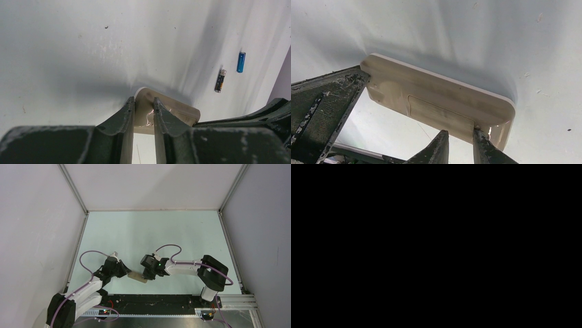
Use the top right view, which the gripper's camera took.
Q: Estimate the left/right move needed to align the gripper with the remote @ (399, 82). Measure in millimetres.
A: left 47 mm
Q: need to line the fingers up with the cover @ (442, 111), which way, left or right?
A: left
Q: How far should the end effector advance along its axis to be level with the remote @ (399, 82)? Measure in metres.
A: 0.037 m
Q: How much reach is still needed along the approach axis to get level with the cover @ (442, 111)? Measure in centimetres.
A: 1.4 cm
